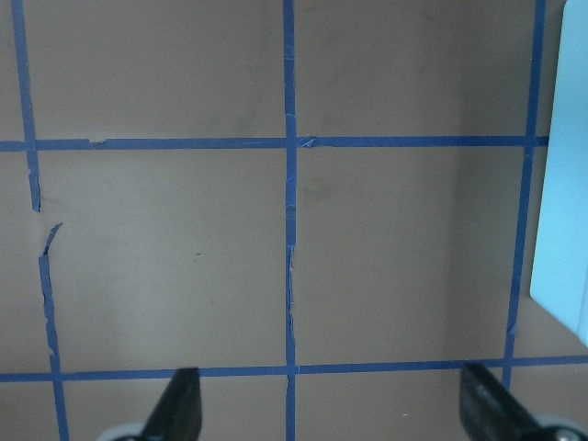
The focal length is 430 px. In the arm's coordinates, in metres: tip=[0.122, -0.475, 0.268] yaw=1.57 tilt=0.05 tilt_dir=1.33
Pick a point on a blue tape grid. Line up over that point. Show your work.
Blue tape grid: pixel (292, 141)
Where the gripper would land: (295, 244)
Error right in the image ≈ -0.001 m
Error up in the image ≈ 0.102 m
Image right, in the arm's axes = (cos(yaw), sin(yaw)) = (cos(1.57), sin(1.57)) = (0.001, 1.000)
Image up, in the arm's axes = (-sin(yaw), cos(yaw)) = (-1.000, 0.001)
Move = error right × image right + error up × image up = -0.001 × (0.001, 1.000) + 0.102 × (-1.000, 0.001) = (-0.102, -0.001) m
New position = tip + move = (0.122, -0.475) + (-0.102, -0.001) = (0.020, -0.476) m
Distance to move = √((-0.102)² + (-0.001)²) = 0.102 m
Lined up to begin with (within 0.02 m)? 0.102 ≥ 0.02, so no
